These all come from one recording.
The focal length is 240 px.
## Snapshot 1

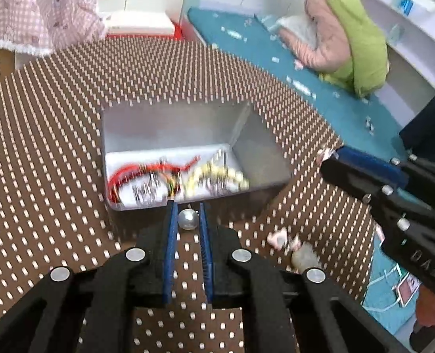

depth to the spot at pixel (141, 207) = 5.6 in.
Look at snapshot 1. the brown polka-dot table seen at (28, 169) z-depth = 7.5 in.
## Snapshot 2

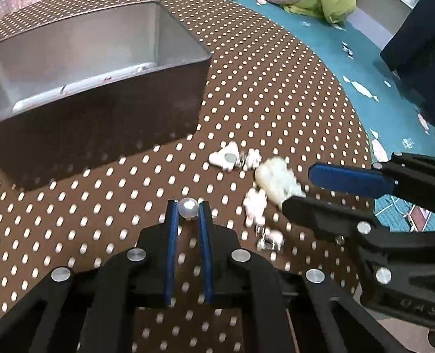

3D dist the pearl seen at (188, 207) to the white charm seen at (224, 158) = 2.0 in.
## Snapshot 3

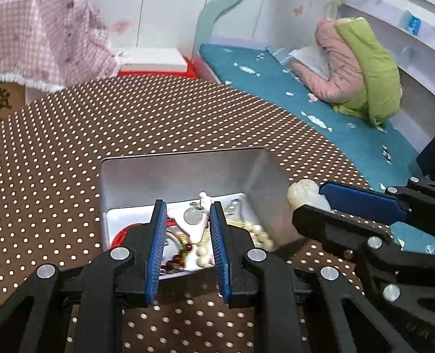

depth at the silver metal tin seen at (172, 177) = 7.9 in.
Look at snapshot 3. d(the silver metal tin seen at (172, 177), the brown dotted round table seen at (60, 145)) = 6.2 in.
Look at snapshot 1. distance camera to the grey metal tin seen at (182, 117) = 8.7 in.
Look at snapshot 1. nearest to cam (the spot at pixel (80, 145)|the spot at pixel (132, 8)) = The spot at pixel (80, 145).
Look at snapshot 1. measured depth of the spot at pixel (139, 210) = 5.6 in.
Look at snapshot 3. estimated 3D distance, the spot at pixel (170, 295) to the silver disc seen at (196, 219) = 2.4 in.
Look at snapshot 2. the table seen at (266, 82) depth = 9.1 in.
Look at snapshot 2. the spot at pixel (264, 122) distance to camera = 8.0 in.
